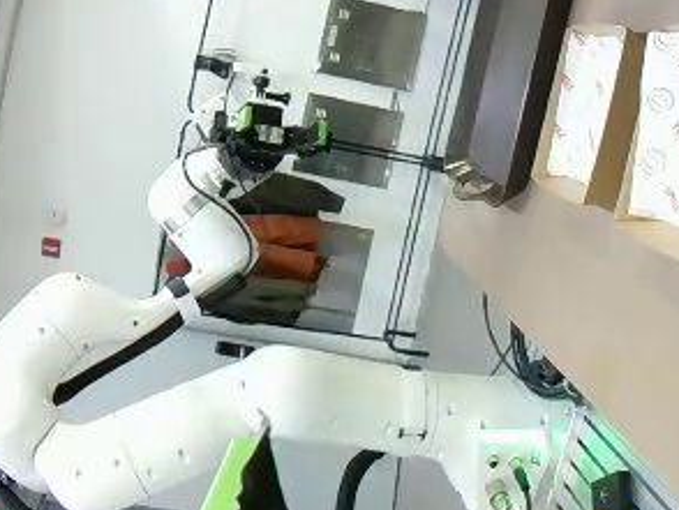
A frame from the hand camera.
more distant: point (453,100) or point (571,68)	point (453,100)
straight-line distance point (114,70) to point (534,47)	3.73 meters
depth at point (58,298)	1.02 meters
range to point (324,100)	4.38 meters
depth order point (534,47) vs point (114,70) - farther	point (114,70)
